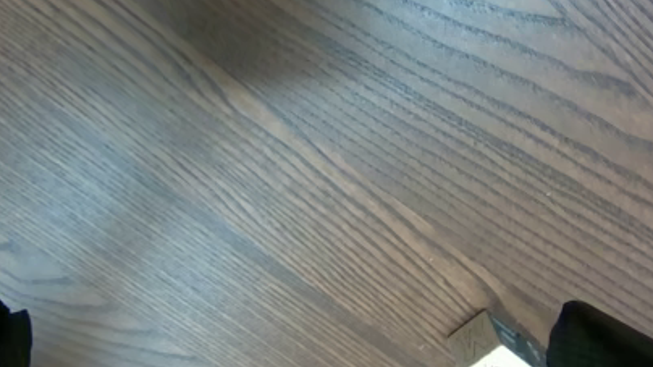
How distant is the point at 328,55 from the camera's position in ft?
0.826

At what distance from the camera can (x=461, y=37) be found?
252 mm

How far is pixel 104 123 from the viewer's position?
0.854 ft

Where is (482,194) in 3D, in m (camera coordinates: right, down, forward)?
(0.082, 0.005, 0.291)

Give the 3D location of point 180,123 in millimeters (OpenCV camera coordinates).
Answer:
(-75, -31, 263)

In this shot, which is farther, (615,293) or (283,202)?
(615,293)

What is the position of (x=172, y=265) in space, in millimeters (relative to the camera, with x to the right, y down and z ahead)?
(-90, 48, 302)

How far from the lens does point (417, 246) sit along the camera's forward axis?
0.304 meters

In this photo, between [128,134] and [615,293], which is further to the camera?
[615,293]

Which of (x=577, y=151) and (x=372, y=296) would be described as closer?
(x=577, y=151)

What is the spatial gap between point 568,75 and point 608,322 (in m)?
0.203

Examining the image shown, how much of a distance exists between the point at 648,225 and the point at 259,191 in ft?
0.695

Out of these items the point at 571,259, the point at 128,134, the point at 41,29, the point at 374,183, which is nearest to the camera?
the point at 41,29

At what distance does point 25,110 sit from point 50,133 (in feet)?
0.056

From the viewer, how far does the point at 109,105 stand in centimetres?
25.6

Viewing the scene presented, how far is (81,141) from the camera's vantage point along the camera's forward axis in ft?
0.867

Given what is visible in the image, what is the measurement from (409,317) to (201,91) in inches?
7.18

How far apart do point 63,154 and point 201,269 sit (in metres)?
0.101

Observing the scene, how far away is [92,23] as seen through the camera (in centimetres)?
23.7

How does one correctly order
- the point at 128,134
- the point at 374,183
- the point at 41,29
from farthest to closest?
the point at 374,183 → the point at 128,134 → the point at 41,29

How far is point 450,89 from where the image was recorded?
0.263 metres

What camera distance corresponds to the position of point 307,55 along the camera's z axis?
25.1 cm

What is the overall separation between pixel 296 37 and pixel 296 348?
7.59 inches
